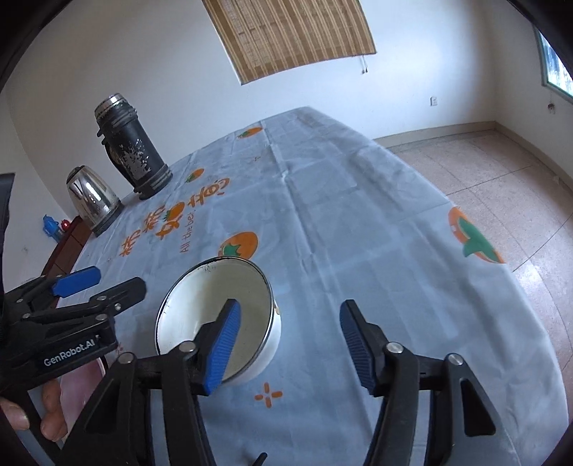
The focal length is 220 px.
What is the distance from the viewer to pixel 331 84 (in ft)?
4.66

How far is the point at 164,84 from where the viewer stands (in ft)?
3.86

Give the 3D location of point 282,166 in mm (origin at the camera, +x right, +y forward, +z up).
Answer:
(-12, 360, 137)

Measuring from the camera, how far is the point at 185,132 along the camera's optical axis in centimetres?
151.8

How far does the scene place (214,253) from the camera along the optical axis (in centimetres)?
26.2

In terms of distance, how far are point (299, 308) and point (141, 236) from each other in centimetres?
38.2

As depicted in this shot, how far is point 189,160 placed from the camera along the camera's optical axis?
617mm

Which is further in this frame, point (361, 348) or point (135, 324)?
point (135, 324)

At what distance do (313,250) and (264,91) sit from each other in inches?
67.97

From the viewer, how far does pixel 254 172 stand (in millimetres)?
379

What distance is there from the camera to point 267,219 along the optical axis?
274mm

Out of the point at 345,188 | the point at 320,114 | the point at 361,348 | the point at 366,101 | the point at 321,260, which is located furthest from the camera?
the point at 366,101

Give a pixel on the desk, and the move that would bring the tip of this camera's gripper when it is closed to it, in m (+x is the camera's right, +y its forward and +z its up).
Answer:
(358, 222), offset (0.072, 0.092, 0.061)

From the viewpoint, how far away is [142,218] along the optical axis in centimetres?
44.3

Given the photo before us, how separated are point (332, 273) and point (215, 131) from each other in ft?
5.94

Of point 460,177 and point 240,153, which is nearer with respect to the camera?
point 240,153

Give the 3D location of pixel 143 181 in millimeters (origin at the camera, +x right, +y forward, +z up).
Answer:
(-407, 498, 183)

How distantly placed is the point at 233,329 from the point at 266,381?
0.241 feet
